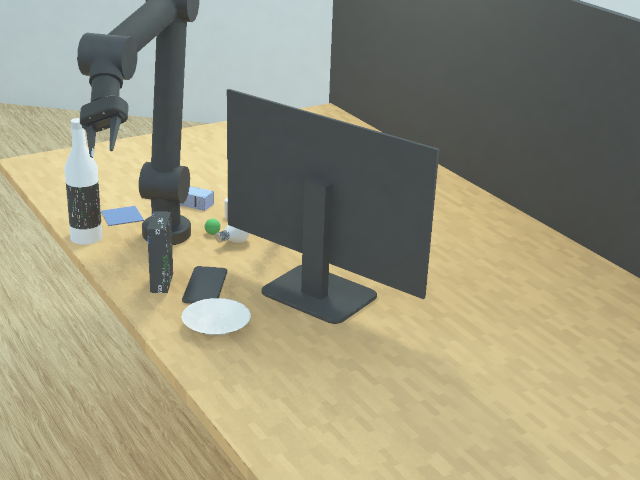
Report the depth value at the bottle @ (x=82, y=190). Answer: Approx. 2.35 meters
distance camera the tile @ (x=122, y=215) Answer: Approx. 2.56 meters
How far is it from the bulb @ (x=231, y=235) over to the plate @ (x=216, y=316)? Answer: Approx. 0.33 meters
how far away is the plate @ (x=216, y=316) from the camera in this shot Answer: Approx. 2.14 meters
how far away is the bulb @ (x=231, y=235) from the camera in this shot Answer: Approx. 2.41 meters
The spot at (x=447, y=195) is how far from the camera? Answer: Approx. 2.75 meters
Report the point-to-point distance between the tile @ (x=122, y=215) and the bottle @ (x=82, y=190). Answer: Approx. 0.22 meters
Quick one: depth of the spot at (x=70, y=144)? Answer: Approx. 5.06 meters
